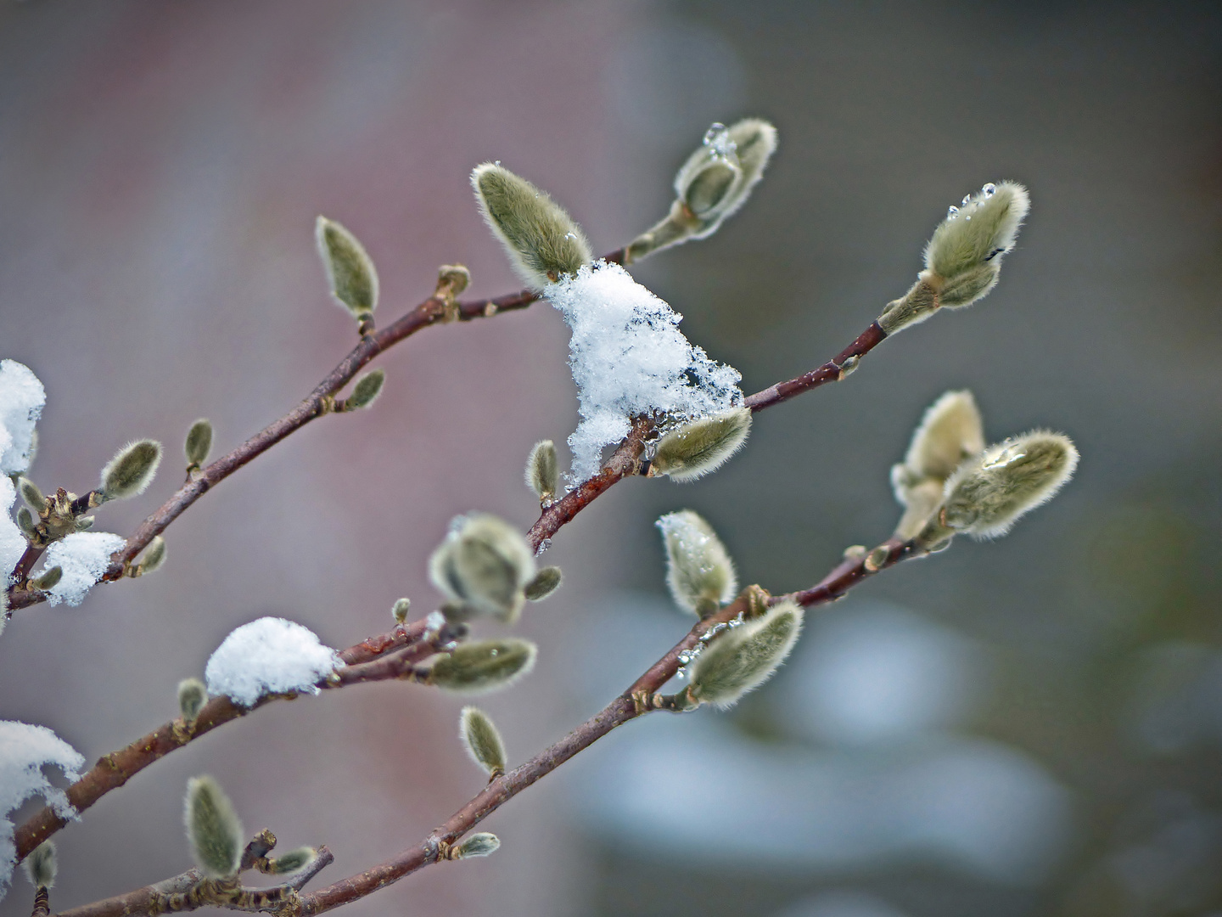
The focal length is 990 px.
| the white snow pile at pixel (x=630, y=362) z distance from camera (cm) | 15.6 |
